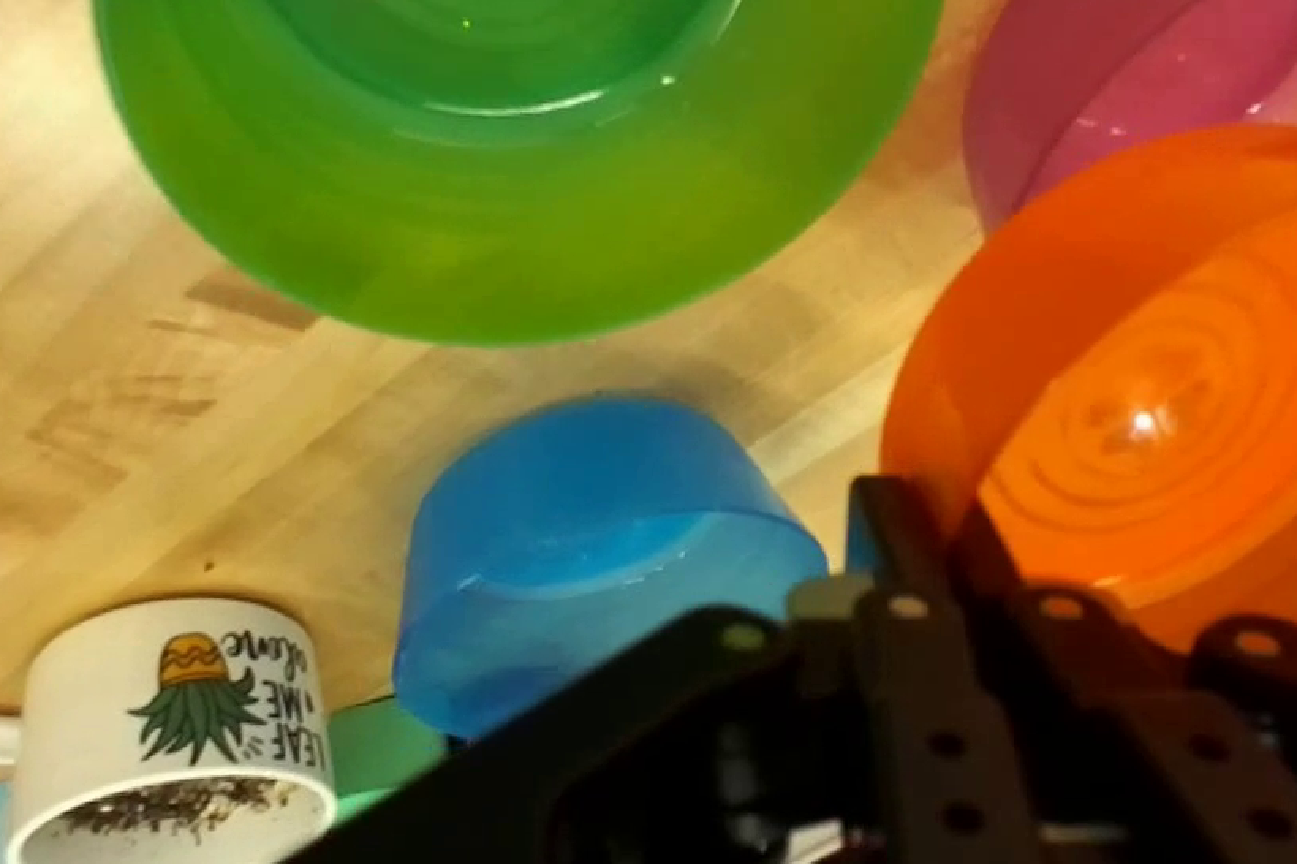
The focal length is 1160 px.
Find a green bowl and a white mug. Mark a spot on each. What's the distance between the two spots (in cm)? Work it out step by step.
Green bowl: at (521, 233), depth ~ 22.0 cm
White mug: at (171, 765), depth ~ 29.0 cm
Gap across the image ~ 15.6 cm
Depth gap = 29.0 - 22.0 = 7.0 cm
Total distance = sqrt(gap across the image**2 + depth gap**2) = sqrt(15.6**2 + 7.0**2) = 17.1 cm
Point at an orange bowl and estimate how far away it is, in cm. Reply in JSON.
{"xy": [1218, 385], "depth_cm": 20.6}
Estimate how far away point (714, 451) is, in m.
0.31
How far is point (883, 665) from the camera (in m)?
0.11
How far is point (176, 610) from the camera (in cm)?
31.7
